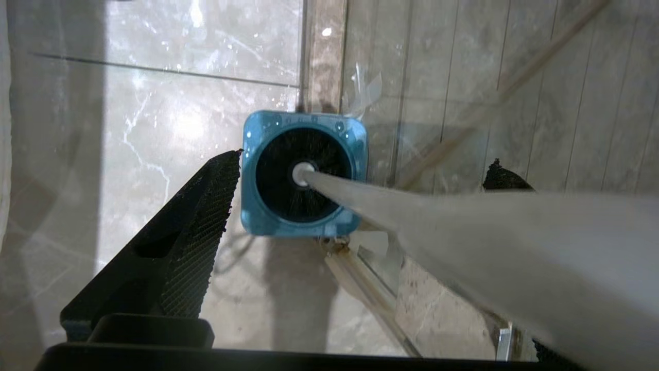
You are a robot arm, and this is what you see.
- Find a square blue holder and give the pixel.
- (304,172)
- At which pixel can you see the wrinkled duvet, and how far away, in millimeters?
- I don't see the wrinkled duvet anywhere in the frame.
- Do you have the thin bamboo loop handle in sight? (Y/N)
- N
